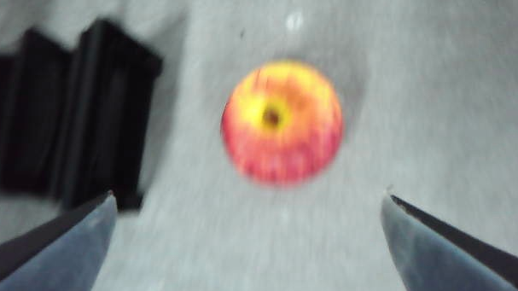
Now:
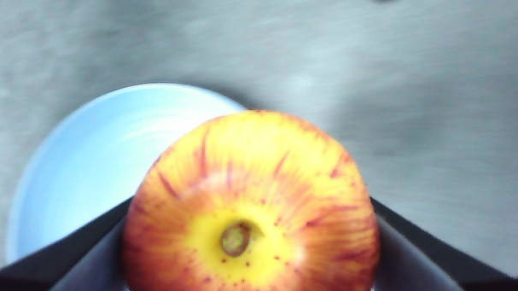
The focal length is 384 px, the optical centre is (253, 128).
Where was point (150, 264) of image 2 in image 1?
moved
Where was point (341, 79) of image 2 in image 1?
out of view
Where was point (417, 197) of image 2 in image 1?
out of view
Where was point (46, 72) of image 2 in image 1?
out of view
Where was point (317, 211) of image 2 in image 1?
moved
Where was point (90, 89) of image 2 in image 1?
out of view
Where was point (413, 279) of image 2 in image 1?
on the gripper
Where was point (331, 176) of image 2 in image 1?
moved
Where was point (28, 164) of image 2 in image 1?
out of view
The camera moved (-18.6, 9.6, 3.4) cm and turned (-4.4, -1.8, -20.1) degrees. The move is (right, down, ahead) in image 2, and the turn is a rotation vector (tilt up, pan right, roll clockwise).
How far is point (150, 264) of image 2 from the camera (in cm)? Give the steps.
Same point in image 1: it moved, so can't triangulate
Depth ~ 9.3 cm
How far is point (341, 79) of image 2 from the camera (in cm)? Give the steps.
Same point in image 1: out of view, so can't triangulate
Depth ~ 26.6 cm
